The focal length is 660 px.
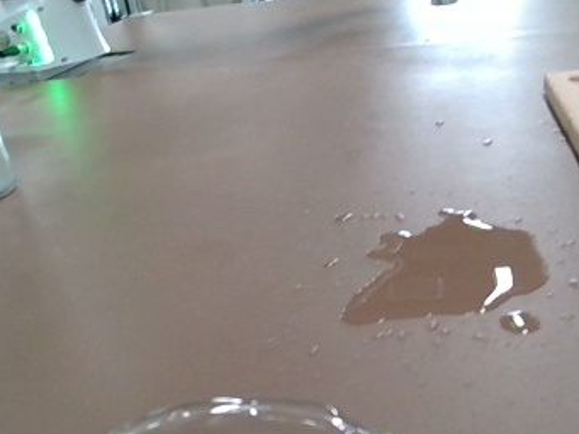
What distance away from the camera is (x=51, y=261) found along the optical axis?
0.41 metres

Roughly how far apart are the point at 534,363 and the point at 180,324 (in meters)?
0.17

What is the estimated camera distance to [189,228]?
0.43 metres

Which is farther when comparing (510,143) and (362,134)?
(362,134)

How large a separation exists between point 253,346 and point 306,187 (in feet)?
0.64

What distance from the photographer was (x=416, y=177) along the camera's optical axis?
1.513 ft

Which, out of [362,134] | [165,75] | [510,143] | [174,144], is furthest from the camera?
[165,75]

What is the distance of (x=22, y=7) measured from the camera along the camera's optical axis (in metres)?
1.03

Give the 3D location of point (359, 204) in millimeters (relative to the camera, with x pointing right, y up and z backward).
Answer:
(46, 8, -431)

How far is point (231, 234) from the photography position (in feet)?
1.36

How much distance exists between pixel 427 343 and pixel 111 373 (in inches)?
5.57

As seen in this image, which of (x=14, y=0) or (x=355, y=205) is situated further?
(x=14, y=0)

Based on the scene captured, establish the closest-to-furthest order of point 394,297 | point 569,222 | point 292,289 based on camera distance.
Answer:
point 394,297
point 292,289
point 569,222

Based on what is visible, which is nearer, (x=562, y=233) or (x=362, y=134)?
(x=562, y=233)

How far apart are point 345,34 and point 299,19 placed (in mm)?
256

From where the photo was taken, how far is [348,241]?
38.2 centimetres

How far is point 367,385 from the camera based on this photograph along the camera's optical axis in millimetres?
260

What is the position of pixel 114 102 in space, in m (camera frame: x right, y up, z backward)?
(-0.212, 0.138, -0.819)

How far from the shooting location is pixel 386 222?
1.313 feet

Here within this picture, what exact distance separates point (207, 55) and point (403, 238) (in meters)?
0.74

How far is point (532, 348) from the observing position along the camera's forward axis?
0.875 feet

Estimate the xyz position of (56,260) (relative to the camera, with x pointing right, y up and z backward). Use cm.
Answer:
(-14.6, -2.8, -41.6)

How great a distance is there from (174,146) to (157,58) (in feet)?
1.67
